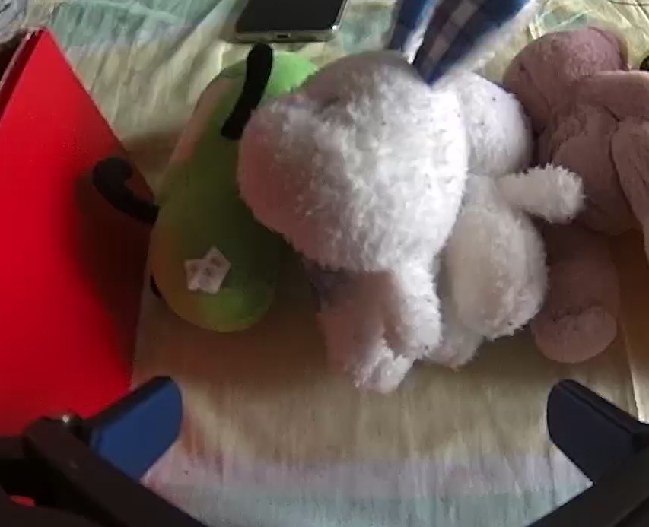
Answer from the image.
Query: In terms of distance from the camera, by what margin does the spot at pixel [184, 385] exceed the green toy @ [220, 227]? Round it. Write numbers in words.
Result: four centimetres
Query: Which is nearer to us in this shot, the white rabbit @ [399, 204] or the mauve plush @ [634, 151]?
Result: the white rabbit
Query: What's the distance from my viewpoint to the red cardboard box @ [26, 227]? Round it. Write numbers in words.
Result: nineteen centimetres
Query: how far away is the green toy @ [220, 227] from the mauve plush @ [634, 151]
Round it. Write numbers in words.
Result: sixteen centimetres
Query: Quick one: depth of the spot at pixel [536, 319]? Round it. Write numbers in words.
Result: twenty centimetres
